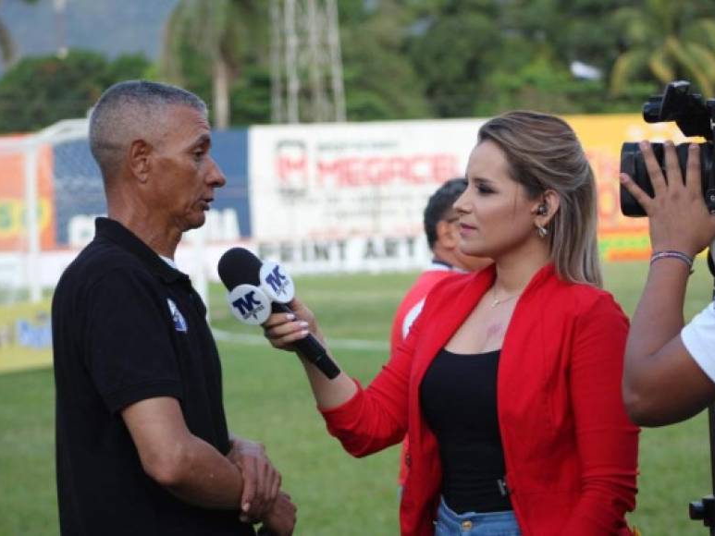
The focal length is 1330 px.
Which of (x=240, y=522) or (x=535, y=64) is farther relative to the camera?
(x=535, y=64)

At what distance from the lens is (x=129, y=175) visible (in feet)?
11.6

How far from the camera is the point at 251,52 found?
62.1 m

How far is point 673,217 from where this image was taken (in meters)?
3.17

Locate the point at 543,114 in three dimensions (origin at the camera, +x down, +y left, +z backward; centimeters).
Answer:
(-44, -54, -385)

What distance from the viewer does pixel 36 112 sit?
72.3m

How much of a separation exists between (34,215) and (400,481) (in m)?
13.6

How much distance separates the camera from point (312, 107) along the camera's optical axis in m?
61.8

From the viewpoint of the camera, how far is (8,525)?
8.59 metres

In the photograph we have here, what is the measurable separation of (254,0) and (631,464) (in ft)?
181

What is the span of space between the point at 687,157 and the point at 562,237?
70cm

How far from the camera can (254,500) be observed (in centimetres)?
342

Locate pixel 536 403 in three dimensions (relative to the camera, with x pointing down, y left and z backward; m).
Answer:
(0.36, -0.48, -3.58)

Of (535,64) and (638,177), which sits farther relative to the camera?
(535,64)

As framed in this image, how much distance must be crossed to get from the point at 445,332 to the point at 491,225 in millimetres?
345

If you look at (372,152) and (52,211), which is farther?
(372,152)

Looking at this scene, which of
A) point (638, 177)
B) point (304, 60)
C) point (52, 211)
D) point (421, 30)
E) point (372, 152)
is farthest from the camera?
point (421, 30)

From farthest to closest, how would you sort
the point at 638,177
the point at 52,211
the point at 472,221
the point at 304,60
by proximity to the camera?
the point at 304,60
the point at 52,211
the point at 472,221
the point at 638,177

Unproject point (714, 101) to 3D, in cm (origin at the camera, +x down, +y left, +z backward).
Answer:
(-40, -85, -317)

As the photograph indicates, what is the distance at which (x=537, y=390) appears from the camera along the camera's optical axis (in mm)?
3589

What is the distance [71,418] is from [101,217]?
563 mm

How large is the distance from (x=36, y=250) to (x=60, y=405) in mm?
14799

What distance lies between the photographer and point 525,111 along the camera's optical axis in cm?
390
